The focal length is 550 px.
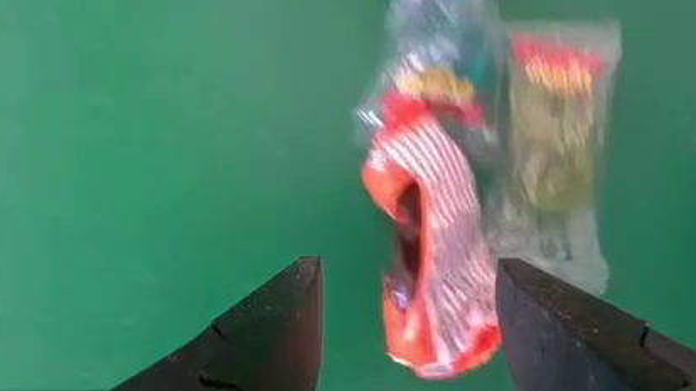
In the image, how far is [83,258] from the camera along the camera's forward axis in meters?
0.15

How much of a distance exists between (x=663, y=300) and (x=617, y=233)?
0.02 meters

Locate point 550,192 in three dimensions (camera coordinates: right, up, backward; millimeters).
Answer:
(57, 1, -151)

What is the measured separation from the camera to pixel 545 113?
0.15 m

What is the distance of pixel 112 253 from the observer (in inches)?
5.93

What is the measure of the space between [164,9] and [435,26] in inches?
2.96

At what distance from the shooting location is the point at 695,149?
155 millimetres

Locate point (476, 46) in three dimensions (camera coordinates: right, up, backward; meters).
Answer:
(0.035, 0.041, -0.147)

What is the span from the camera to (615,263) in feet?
0.50

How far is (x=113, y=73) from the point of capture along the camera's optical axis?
0.15 metres

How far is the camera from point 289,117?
15.2 cm

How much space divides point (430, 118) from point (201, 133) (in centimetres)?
6.3

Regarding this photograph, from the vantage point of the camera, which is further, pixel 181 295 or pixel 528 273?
pixel 181 295

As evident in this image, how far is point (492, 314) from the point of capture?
13.9 cm

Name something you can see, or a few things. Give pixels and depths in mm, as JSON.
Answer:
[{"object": "red-and-white striped candy", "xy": [428, 251], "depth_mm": 129}]

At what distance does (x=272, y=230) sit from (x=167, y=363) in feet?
0.28

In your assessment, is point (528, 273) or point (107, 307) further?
point (107, 307)
